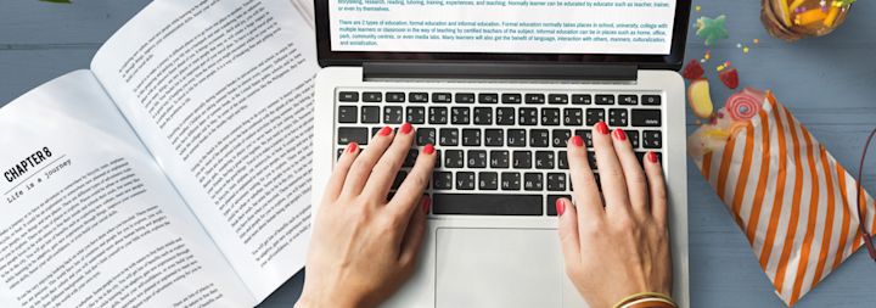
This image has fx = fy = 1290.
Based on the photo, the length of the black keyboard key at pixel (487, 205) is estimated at 9.2 centimetres.
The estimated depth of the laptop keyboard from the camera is 109.0 centimetres.
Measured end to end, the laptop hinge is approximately 23.5 centimetres.
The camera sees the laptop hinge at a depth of 110.2 centimetres.
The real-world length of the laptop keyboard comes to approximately 27.5 centimetres.
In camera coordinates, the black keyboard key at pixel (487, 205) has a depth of 108.4 centimetres.
